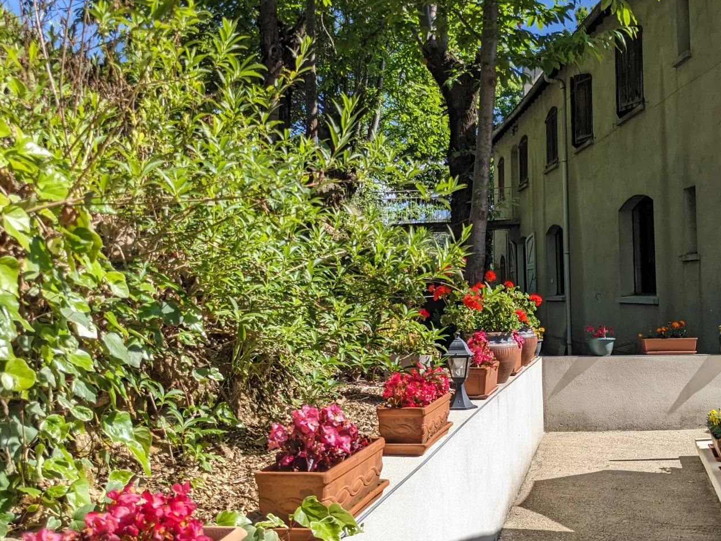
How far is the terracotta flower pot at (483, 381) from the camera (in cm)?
595.3
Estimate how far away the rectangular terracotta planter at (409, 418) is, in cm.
387.1
